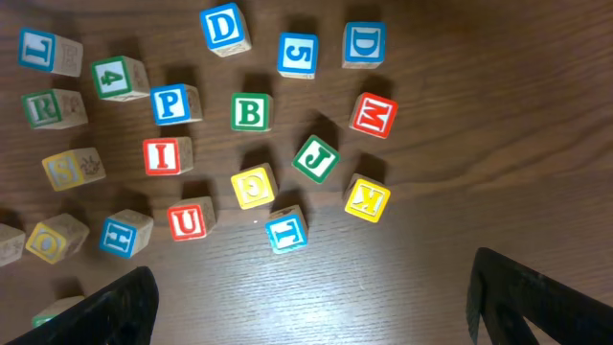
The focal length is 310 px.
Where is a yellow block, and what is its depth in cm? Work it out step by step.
Position in the image: (367, 201)
Endpoints: (360, 218), (374, 184)
Apparent size = √((374 − 360)² + (218 − 184)²) = 37 px
Physical size ≈ 3.1 cm
Depth = focal length × physical size ÷ apparent size = 310 × 3.1 ÷ 37 = 26.0 cm
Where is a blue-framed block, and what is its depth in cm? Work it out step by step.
Position in the image: (48, 37)
Endpoints: (33, 68), (40, 30)
Apparent size = √((40 − 33)² + (68 − 30)²) = 39 px
Physical size ≈ 3.1 cm
Depth = focal length × physical size ÷ apparent size = 310 × 3.1 ÷ 39 = 24.6 cm
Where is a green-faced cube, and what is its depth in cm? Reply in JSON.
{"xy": [120, 73], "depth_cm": 25.2}
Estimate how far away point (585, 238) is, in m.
0.29
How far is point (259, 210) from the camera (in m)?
0.30
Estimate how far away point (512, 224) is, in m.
0.29
